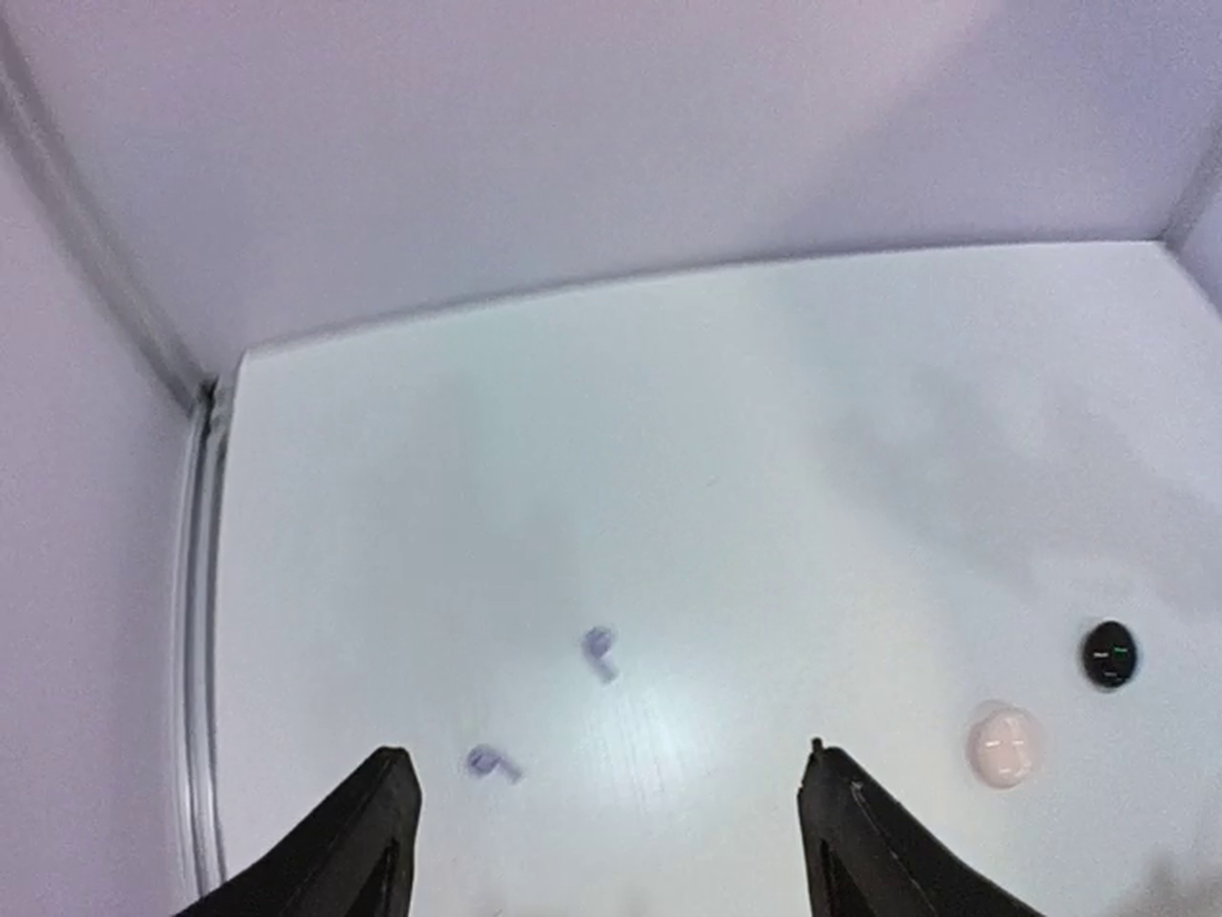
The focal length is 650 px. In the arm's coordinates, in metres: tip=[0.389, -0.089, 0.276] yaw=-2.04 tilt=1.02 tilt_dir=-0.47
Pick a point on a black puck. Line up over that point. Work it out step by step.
Black puck: at (1110, 648)
Spot straight below the gripper: (604, 818)
Offset right in the image ≈ 0.352 m
Offset up in the image ≈ 0.071 m
Image right, in the arm's axes = (cos(yaw), sin(yaw)) = (cos(-2.04), sin(-2.04)) = (-0.452, -0.892)
Image up, in the arm's axes = (-sin(yaw), cos(yaw)) = (0.892, -0.452)
Move = offset right × image right + offset up × image up = 0.352 × (-0.452, -0.892) + 0.071 × (0.892, -0.452) = (-0.096, -0.346) m
Goal = tip + move = (0.389, -0.089) + (-0.096, -0.346) = (0.293, -0.435) m
Length of the move = √((-0.096)² + (-0.346)²) = 0.359 m
Lined up to begin with (within 0.02 m)? 0.359 ≥ 0.02, so no
